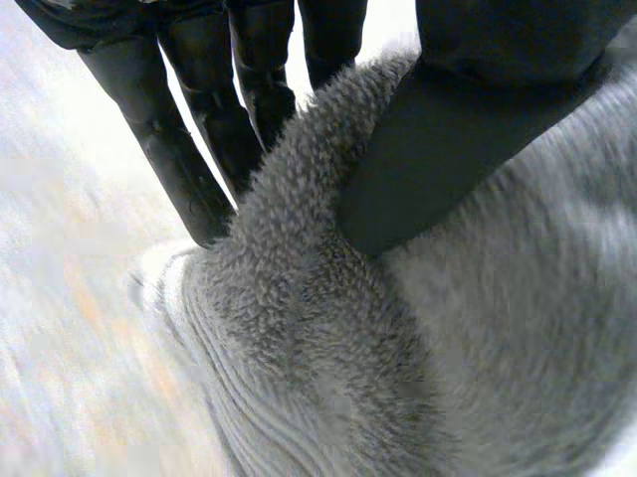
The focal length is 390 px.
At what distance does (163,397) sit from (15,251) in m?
0.31

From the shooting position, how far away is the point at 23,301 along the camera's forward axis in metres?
0.55

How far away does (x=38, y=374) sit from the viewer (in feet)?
1.73

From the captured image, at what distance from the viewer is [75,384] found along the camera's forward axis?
0.53 metres

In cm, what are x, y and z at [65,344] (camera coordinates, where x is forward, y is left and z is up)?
(54.0, 35.5, -14.3)

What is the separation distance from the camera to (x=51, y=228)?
0.59 metres

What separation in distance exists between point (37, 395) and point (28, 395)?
0.44 inches

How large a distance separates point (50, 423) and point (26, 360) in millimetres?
93

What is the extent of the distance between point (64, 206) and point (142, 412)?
0.34 m

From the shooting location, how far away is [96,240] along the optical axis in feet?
1.93

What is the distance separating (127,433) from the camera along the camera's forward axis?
1.684 ft

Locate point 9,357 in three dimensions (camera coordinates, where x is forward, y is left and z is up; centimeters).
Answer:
(52.9, 42.3, -15.8)

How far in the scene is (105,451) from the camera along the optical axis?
19.87 inches

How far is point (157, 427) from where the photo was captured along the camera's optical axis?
0.52m

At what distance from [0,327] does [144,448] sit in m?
0.27

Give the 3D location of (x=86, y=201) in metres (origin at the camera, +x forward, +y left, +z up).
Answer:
(0.607, 0.365, 0.064)

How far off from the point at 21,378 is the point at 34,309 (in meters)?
0.09

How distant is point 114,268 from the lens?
580 millimetres
